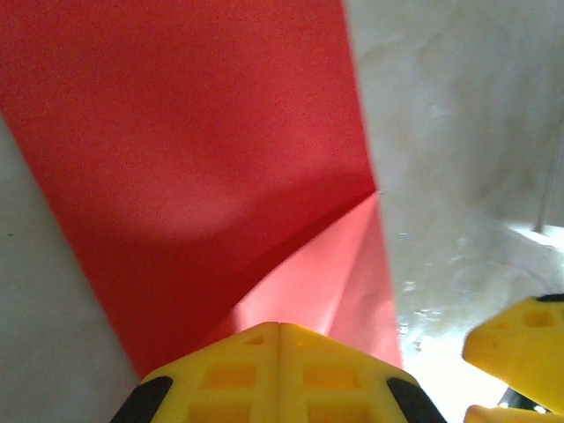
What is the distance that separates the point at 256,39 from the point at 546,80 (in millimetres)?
220

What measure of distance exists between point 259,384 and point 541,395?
14.2 cm

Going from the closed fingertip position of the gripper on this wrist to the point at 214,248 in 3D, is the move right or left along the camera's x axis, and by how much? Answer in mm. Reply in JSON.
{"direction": "left", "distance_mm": 18}

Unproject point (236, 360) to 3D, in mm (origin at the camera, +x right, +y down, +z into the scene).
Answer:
(-8, 30, 71)

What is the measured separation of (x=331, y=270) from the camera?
12.4 centimetres

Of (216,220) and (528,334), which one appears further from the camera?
(528,334)

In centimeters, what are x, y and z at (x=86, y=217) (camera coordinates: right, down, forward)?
(-4.1, 0.1, 7.5)

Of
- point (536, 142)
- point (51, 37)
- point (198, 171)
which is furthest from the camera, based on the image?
point (536, 142)

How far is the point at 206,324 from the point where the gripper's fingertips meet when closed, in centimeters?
2.1

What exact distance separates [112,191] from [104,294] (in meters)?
0.024

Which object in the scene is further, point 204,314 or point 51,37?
point 204,314

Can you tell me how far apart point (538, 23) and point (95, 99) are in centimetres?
24.2

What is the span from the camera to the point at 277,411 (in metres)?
0.055

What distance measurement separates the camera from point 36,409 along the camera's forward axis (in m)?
0.074

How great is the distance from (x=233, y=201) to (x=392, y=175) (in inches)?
2.84

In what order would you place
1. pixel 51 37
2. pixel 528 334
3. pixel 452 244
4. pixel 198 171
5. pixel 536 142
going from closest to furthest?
pixel 51 37
pixel 198 171
pixel 528 334
pixel 452 244
pixel 536 142

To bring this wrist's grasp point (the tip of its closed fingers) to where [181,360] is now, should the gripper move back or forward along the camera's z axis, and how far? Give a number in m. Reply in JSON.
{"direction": "back", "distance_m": 0.023}

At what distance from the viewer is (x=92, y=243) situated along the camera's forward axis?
0.076 meters

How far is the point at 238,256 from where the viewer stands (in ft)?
0.326

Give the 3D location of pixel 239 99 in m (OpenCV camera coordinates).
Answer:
(-0.010, -0.031, 0.092)

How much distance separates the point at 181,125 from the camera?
0.277 ft

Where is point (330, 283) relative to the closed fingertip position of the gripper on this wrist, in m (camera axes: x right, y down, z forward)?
(0.018, -0.010, 0.030)

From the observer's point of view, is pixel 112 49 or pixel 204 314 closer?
pixel 112 49

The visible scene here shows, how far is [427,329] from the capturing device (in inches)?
6.81

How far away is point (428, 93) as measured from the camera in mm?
143

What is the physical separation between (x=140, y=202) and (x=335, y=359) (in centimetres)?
5.6

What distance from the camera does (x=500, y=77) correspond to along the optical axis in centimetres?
18.1
